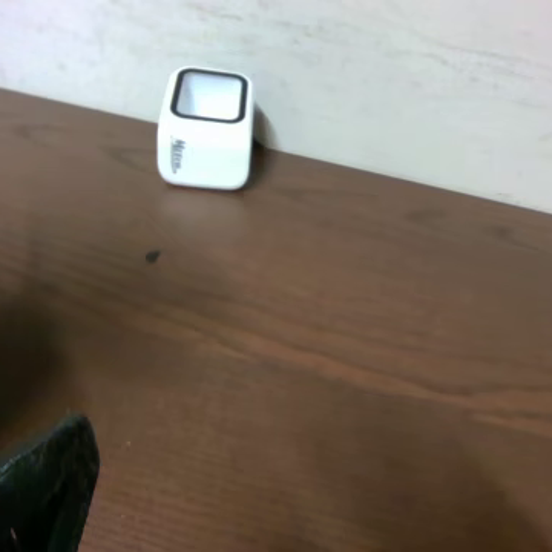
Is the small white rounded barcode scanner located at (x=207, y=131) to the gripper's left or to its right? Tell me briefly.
The small white rounded barcode scanner located at (x=207, y=131)? left.
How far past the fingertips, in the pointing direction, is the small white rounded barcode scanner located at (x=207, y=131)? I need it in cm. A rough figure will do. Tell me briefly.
41 centimeters from the fingertips.
